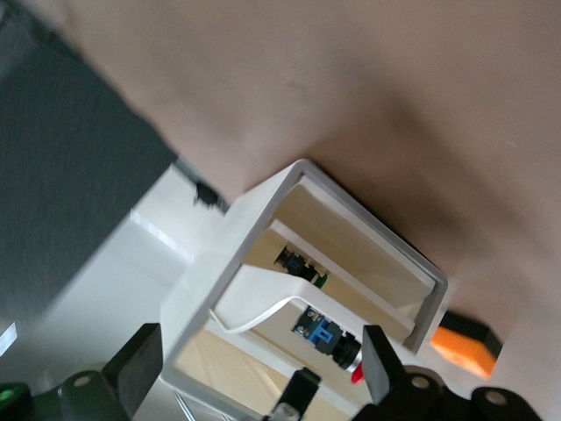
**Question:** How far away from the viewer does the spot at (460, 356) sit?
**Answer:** Looks like 54.1 centimetres.

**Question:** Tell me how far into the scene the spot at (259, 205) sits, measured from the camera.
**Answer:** I'd say 42.7 centimetres.

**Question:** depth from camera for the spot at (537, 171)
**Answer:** Around 23.7 centimetres.

